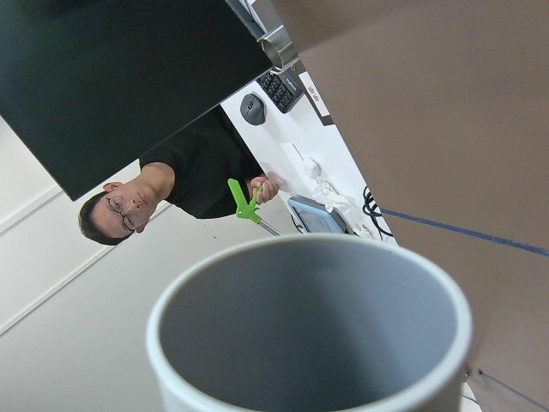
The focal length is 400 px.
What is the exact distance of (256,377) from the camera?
15.7 cm

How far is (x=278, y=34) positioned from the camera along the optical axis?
55.0 centimetres

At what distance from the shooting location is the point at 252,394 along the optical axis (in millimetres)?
156

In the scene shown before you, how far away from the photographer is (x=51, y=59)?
47.8 centimetres

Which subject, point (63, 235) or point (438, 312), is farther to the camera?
point (63, 235)

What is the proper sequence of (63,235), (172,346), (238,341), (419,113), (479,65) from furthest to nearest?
(63,235)
(419,113)
(479,65)
(238,341)
(172,346)

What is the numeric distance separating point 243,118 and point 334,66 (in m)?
0.660

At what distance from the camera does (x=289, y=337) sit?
0.520 feet

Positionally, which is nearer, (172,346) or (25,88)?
(172,346)

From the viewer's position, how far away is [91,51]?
0.489m

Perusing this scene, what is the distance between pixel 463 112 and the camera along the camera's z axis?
1.306 ft

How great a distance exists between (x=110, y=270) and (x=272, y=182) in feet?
4.985

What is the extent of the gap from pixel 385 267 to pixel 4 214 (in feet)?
7.997

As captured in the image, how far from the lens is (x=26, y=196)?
211.2 cm

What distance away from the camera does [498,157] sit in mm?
401

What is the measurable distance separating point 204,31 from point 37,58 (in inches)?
8.13

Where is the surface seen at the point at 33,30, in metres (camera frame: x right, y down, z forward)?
(-0.294, -0.211, 0.479)

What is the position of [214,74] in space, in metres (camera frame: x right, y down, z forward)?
(-0.080, -0.172, 0.523)

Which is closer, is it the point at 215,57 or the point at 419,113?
the point at 419,113

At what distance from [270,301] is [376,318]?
4.2 centimetres

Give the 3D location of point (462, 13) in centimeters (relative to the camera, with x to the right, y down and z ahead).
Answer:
(15.6, -16.0, 33.0)

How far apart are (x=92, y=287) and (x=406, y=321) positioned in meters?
2.474

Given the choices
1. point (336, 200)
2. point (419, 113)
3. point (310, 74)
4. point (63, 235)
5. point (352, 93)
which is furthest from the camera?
point (63, 235)
